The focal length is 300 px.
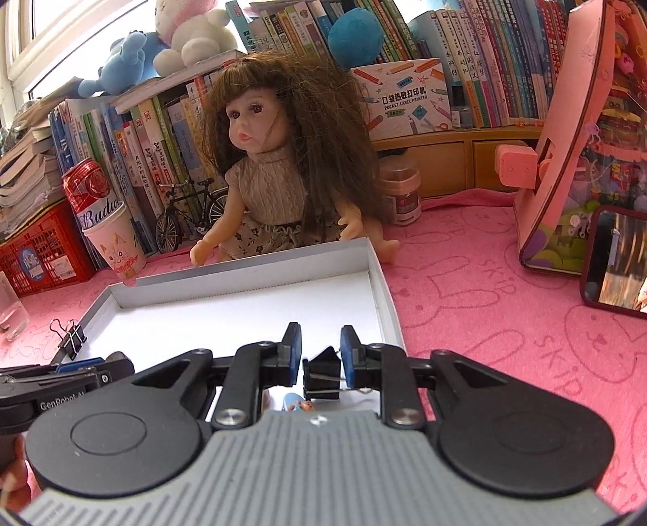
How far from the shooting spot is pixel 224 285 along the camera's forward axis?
28.2 cm

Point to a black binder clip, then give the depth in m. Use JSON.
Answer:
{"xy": [322, 378], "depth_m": 0.140}

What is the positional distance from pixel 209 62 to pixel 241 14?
0.288ft

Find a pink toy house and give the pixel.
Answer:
(586,142)

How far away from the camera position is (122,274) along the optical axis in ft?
1.245

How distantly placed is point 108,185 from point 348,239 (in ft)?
1.135

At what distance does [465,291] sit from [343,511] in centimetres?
22.4

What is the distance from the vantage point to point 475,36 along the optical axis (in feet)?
0.917

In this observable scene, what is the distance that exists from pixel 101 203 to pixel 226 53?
26.0 cm

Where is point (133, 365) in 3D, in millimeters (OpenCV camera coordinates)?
(-152, 88, 201)

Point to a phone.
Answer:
(619, 259)

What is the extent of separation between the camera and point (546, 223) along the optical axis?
193 millimetres

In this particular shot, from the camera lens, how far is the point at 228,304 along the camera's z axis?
272 millimetres

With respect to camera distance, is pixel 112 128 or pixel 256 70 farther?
pixel 112 128

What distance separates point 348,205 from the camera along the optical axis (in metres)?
0.287

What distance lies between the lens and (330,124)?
25.3 centimetres

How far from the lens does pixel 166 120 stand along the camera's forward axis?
37.0 centimetres

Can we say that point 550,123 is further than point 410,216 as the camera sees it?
No

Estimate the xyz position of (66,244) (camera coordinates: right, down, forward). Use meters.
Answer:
(-0.442, -0.023, 0.386)
